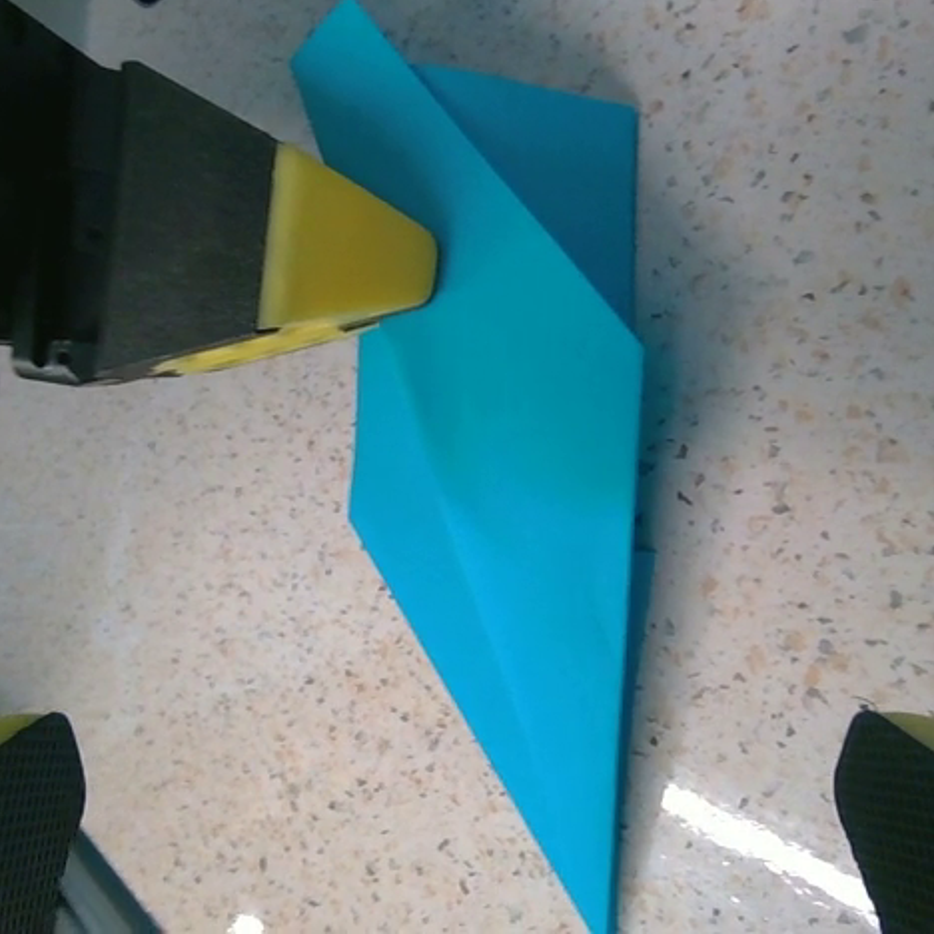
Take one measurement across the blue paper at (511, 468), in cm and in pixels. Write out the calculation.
True size ≈ 19.7 cm
Edges: (461, 72), (565, 886)
Apparent size = √((565 − 461)² + (886 − 72)²) = 821 px
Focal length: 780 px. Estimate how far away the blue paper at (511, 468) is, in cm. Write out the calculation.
Distance = focal length × true size ÷ apparent size = 780 × 19.7 ÷ 821 = 18.7 cm
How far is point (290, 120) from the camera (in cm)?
28.1
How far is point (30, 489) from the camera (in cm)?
44.3
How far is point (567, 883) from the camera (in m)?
0.18
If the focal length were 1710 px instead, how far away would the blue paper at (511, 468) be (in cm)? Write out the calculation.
Distance = focal length × true size ÷ apparent size = 1710 × 19.7 ÷ 821 = 41.0 cm
